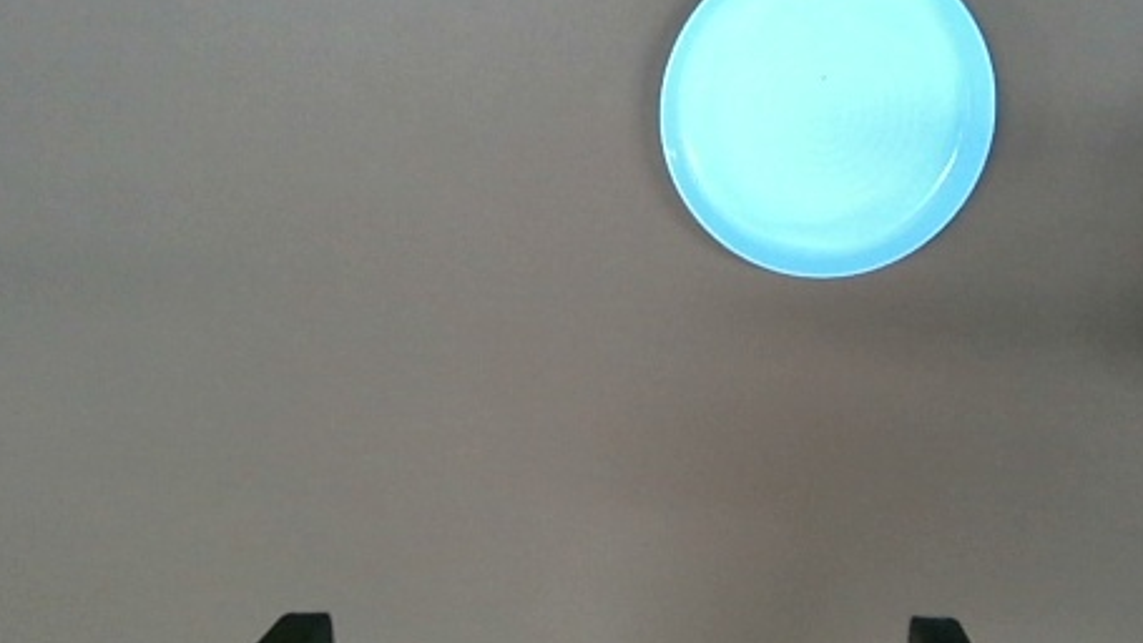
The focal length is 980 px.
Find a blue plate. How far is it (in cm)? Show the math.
Location: (827, 86)
Edges: (661, 109), (993, 109)
Apparent size = 993 - 661 = 332 px
Actual size ≈ 18.4 cm
Depth = focal length · actual size / apparent size = 980 · 18.4 / 332 = 54.3 cm
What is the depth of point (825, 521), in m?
0.631
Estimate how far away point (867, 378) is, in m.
0.601
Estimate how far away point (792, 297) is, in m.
0.589
